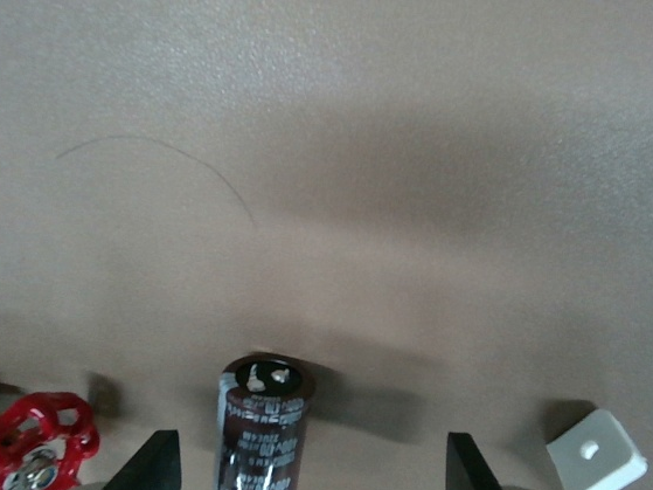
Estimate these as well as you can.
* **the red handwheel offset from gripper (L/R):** 86 mm to the left
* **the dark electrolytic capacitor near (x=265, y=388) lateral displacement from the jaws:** 13 mm to the left
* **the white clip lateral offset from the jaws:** 91 mm to the right
